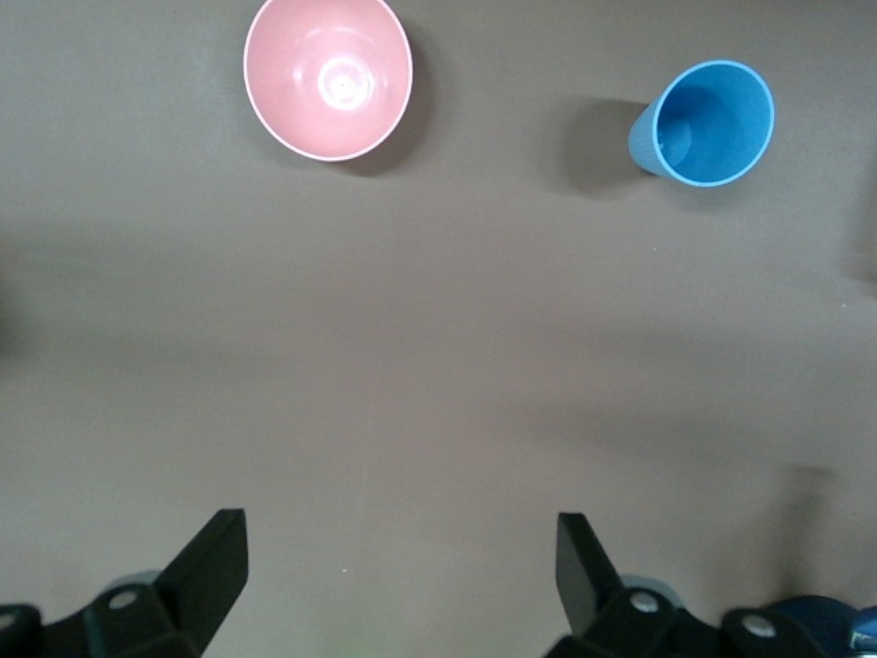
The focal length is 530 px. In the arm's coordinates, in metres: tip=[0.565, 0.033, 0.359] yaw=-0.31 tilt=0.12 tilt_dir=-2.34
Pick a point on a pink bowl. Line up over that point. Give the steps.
Pink bowl: at (326, 62)
Going straight down, the gripper lands at: (447, 309)
Offset right in the picture ~ -0.100 m
Offset up in the picture ~ 0.220 m
Picture right, in the arm's axes = (cos(yaw), sin(yaw)) = (cos(-0.31), sin(-0.31)) = (0.952, -0.305)
Picture up, in the arm's axes = (-sin(yaw), cos(yaw)) = (0.305, 0.952)
Move = offset right * picture right + offset up * picture up = -0.100 * (0.952, -0.305) + 0.220 * (0.305, 0.952) = (-0.028, 0.240) m
New position = tip + move = (0.565, 0.033) + (-0.028, 0.240) = (0.537, 0.273) m
Length of the move = sqrt((-0.028)**2 + 0.240**2) = 0.242 m
Lined up to begin with (within 0.02 m)? 0.242 >= 0.02, so no
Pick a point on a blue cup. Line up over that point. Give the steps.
Blue cup: at (702, 136)
Going straight down, the gripper lands at: (447, 309)
Offset right in the picture ~ 0.219 m
Offset up in the picture ~ 0.152 m
Picture right, in the arm's axes = (cos(yaw), sin(yaw)) = (cos(-0.31), sin(-0.31)) = (0.952, -0.305)
Picture up, in the arm's axes = (-sin(yaw), cos(yaw)) = (0.305, 0.952)
Move = offset right * picture right + offset up * picture up = 0.219 * (0.952, -0.305) + 0.152 * (0.305, 0.952) = (0.255, 0.078) m
New position = tip + move = (0.565, 0.033) + (0.255, 0.078) = (0.820, 0.111) m
Length of the move = sqrt(0.255**2 + 0.078**2) = 0.267 m
Lined up to begin with (within 0.02 m)? 0.267 >= 0.02, so no
